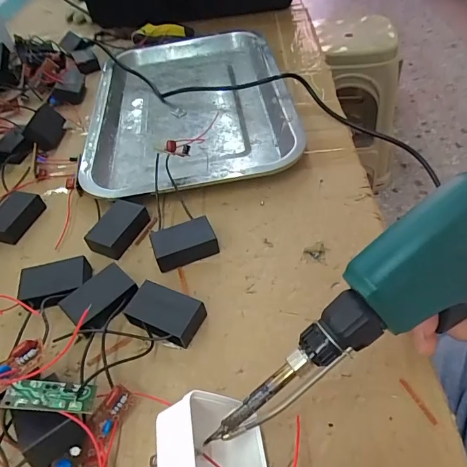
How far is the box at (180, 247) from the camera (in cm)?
30.6
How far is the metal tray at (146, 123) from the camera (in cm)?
43.8
